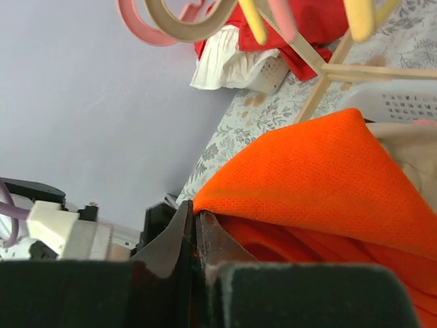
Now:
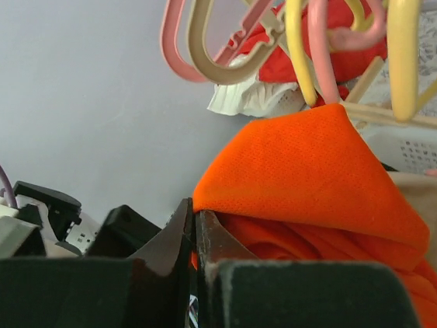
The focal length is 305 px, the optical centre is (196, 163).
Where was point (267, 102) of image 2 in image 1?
[249, 72]
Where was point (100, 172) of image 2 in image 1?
[87, 160]
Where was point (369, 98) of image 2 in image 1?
[352, 58]
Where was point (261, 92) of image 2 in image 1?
[242, 62]
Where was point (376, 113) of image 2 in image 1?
[360, 72]
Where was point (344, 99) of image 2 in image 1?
[327, 61]
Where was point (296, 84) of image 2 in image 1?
[277, 50]
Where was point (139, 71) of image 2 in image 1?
[116, 52]
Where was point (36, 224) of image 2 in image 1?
moved
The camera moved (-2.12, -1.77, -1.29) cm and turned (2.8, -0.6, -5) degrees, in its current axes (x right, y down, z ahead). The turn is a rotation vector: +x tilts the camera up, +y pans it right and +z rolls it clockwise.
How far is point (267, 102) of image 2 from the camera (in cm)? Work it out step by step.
Same point in image 1: (249, 72)
Lens distortion: small
With the camera's turn undone = (249, 72) rotated by (-2.8, 0.6, 5) degrees = (259, 93)
Shift in y = 93 - 102 = -9 px, too small to triangulate
Depth by eye ≈ 70.2 cm
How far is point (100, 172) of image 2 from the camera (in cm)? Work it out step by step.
Same point in image 1: (87, 160)
Lens distortion: small
With the camera's turn undone = (87, 160) rotated by (-2.8, 0.6, 5) degrees = (91, 166)
Shift in x = 91 - 100 = -9 px, too small to triangulate
Depth by eye ≈ 84.0 cm
